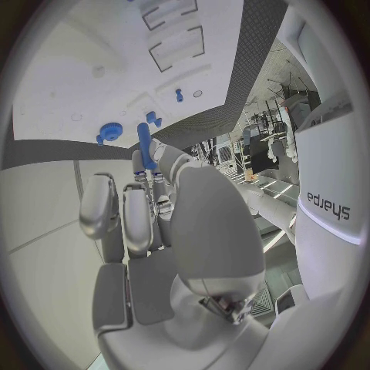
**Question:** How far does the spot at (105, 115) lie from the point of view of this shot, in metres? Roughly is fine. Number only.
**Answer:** 0.17

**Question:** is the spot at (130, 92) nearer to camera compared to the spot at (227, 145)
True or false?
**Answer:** true

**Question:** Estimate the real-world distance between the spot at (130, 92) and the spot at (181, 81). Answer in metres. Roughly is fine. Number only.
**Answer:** 0.10

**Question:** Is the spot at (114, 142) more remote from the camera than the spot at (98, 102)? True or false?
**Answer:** true

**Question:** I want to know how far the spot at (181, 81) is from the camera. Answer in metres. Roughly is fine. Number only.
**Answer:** 0.16

